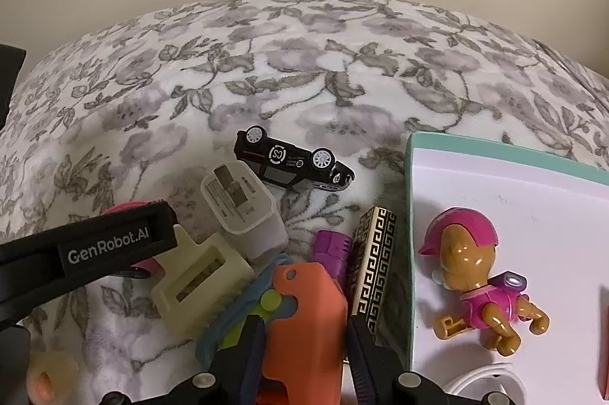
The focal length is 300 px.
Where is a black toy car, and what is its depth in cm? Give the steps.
Position in the image: (294, 159)
Endpoints: (284, 188), (298, 147)
Size in the image = √((298 - 284)² + (188 - 147)²) = 43 px
Actual size ≈ 2.5 cm
Distance = focal length · actual size / size in the image = 300 · 2.5 / 43 = 17.4 cm
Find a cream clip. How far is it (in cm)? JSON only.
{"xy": [200, 282], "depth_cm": 14.5}
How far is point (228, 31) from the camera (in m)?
0.287
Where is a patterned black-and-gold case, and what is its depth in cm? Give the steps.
Position in the image: (372, 263)
Endpoints: (348, 267), (387, 274)
Size in the image = √((387 - 348)² + (274 - 267)²) = 40 px
Actual size ≈ 2.0 cm
Distance = focal length · actual size / size in the image = 300 · 2.0 / 40 = 15.0 cm
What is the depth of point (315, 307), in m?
0.117
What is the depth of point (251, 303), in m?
0.133
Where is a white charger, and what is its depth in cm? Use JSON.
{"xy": [239, 208], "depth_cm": 13.9}
